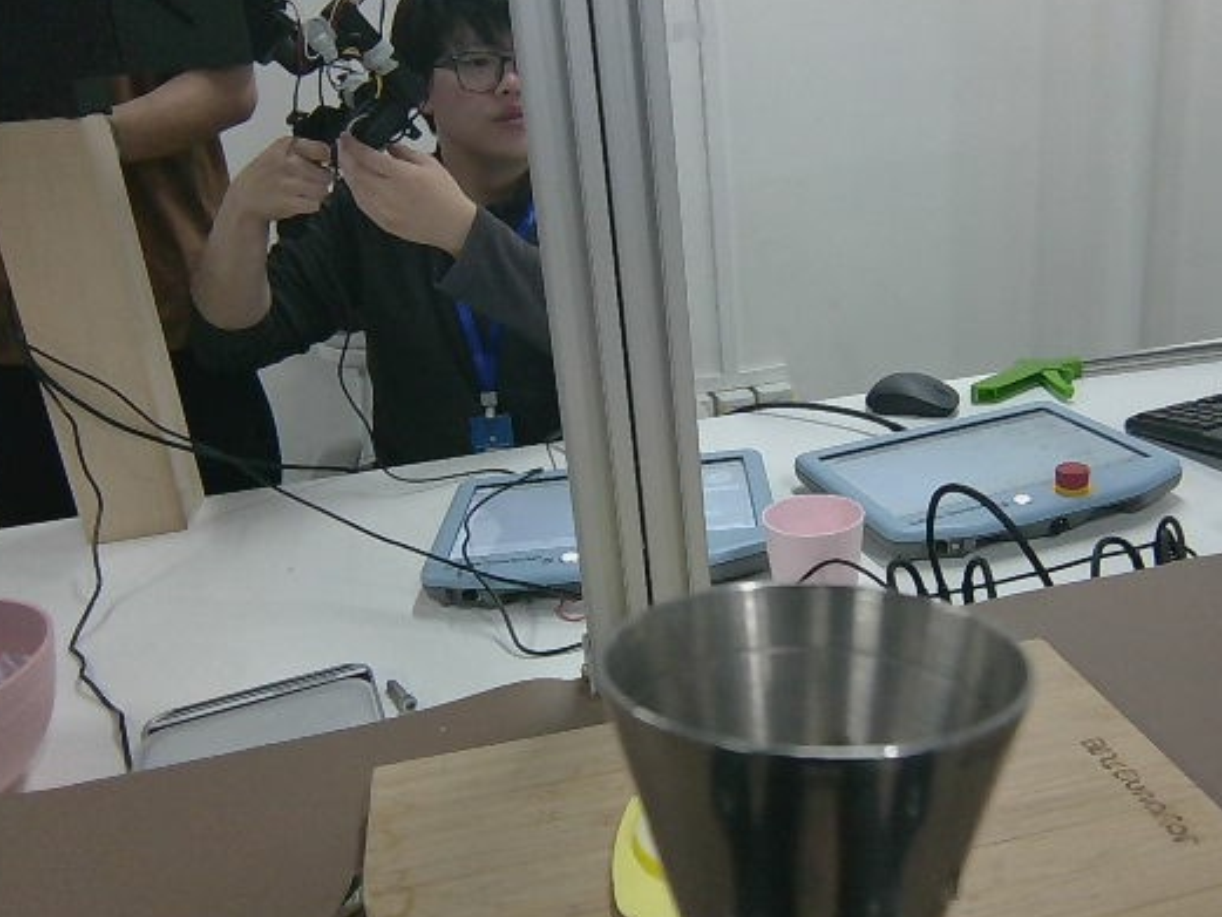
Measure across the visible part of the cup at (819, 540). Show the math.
Physical size ~ 6.7 cm
Endpoints: (768, 540), (861, 540)
Size in the image = 861 - 768 = 93 px
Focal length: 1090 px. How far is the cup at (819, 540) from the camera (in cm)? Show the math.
Distance = focal length * physical size / size in the image = 1090 * 6.7 / 93 = 78.5 cm
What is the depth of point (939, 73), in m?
2.478
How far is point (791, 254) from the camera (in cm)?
254.0
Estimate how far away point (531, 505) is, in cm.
100.3
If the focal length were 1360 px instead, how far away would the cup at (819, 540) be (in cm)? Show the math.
Distance = focal length * physical size / size in the image = 1360 * 6.7 / 93 = 98.0 cm
